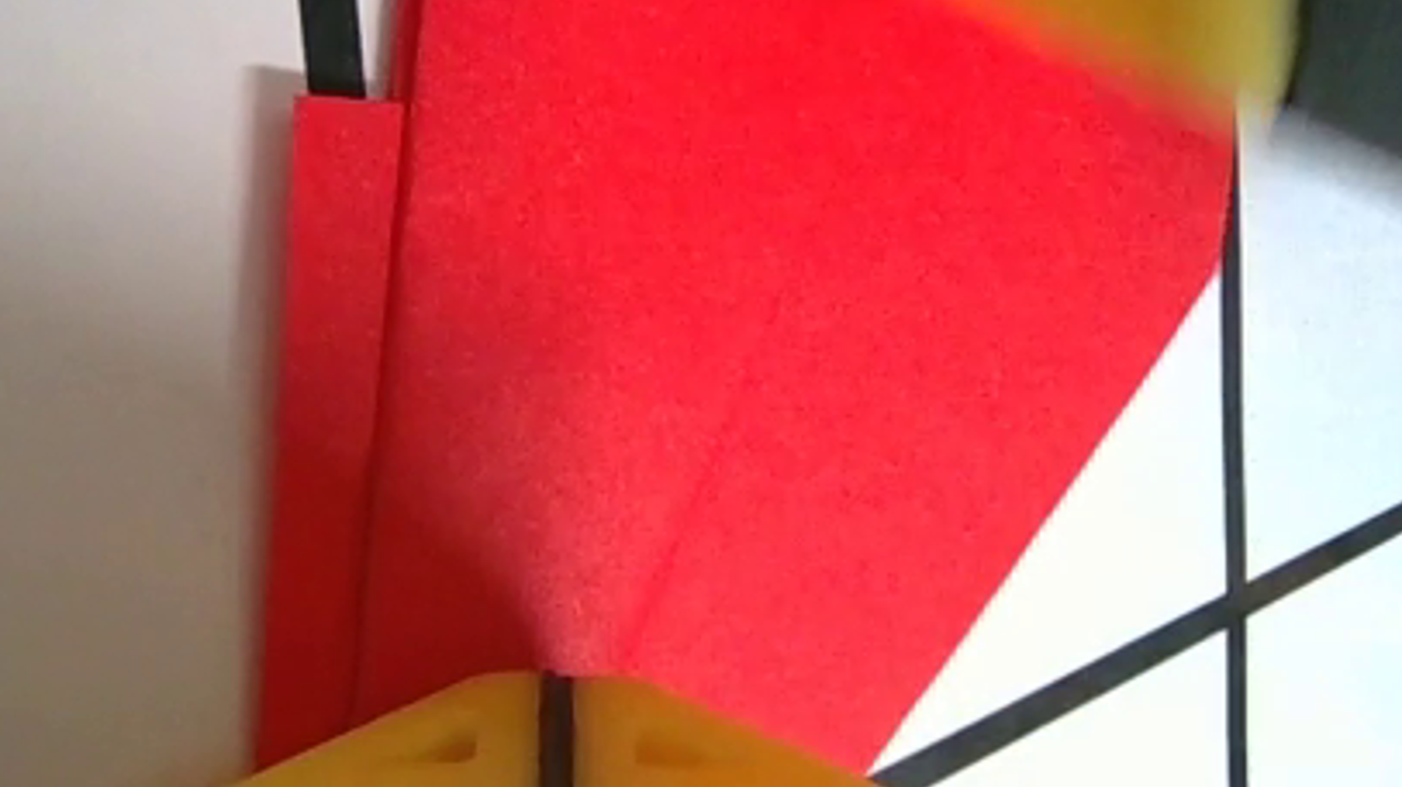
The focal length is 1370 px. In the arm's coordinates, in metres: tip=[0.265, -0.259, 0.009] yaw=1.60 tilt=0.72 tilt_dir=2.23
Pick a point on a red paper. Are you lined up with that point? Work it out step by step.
Red paper: pixel (792, 277)
Spot straight below the gripper: (529, 731)
Error right in the image ~ 0.024 m
Error up in the image ~ 0.030 m
Image right, in the arm's axes = (cos(yaw), sin(yaw)) = (cos(1.60), sin(1.60)) = (-0.029, 1.000)
Image up, in the arm's axes = (-sin(yaw), cos(yaw)) = (-1.000, -0.029)
Move = error right * image right + error up * image up = 0.024 * (-0.029, 1.000) + 0.030 * (-1.000, -0.029) = (-0.031, 0.023) m
New position = tip + move = (0.265, -0.259) + (-0.031, 0.023) = (0.234, -0.236) m
Distance to move = sqrt((-0.031)**2 + 0.023**2) = 0.039 m
Lined up (within 0.02 m)? 0.039 >= 0.02, so no
